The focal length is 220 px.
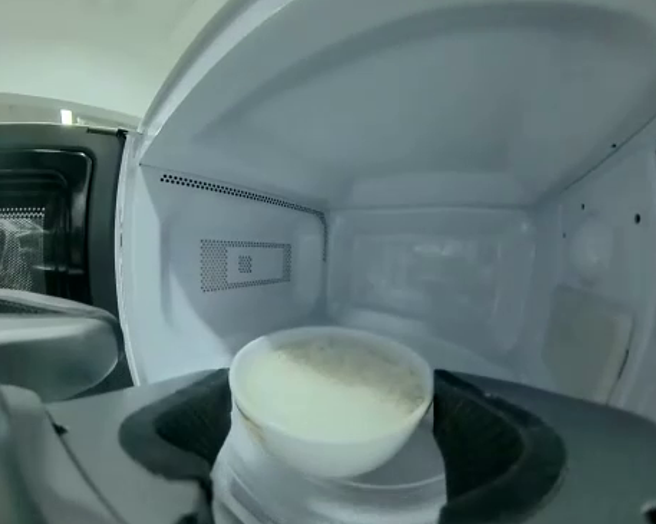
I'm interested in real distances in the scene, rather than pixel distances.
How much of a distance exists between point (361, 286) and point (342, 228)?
0.089 metres

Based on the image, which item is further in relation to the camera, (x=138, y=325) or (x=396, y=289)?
(x=396, y=289)

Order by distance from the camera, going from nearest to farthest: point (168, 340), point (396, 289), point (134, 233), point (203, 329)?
1. point (134, 233)
2. point (168, 340)
3. point (203, 329)
4. point (396, 289)

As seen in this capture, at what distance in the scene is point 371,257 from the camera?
29.9 cm

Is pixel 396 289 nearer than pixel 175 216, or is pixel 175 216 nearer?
pixel 175 216

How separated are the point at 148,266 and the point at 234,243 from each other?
0.101 m

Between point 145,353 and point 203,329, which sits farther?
point 203,329

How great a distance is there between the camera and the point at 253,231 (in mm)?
246

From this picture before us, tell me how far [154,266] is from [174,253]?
25 mm

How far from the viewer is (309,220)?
301 millimetres

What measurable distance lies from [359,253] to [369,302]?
72 millimetres

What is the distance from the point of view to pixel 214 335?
0.201 meters

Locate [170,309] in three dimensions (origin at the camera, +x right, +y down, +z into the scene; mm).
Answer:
(-134, 39, 159)

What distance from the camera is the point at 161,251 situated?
150 mm

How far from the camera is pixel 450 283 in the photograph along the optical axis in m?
0.240

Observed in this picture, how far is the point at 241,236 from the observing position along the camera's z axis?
0.236 m

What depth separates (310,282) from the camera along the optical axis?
32.5 cm

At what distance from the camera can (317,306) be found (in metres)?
0.335

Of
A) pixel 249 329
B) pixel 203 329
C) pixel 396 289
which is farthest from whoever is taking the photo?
pixel 396 289

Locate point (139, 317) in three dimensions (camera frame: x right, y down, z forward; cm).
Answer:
(-14.7, 4.2, 13.6)

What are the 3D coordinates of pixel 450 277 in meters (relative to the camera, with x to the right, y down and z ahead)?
(0.146, 0.018, 0.240)

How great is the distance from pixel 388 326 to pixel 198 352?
0.233 meters

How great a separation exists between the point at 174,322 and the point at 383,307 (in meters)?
0.250
